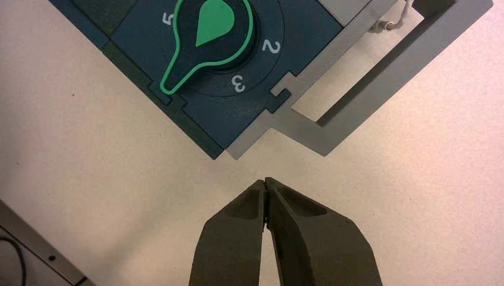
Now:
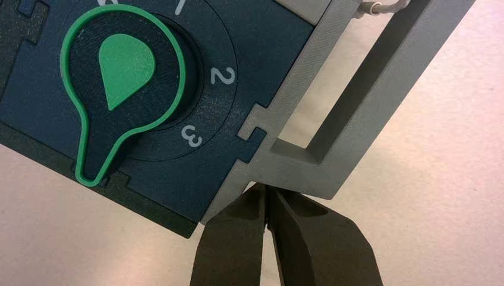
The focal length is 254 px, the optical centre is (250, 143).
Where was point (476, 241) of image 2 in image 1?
out of view
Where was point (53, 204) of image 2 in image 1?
hidden
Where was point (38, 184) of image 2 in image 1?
hidden
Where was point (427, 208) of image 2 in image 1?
out of view
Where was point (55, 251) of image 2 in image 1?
[188, 180]
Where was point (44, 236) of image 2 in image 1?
[184, 165]
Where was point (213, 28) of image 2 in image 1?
moved
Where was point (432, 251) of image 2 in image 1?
out of view
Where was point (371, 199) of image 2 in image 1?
[483, 194]
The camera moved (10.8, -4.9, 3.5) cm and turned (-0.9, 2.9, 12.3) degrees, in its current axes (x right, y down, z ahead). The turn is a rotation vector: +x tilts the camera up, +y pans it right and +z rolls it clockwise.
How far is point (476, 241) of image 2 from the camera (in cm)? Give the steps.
In image 1: out of view, so can't triangulate
Depth by eye ≈ 21.4 cm
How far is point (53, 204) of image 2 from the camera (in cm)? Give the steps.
In image 1: hidden, so can't triangulate
Depth by eye ≈ 21.5 cm
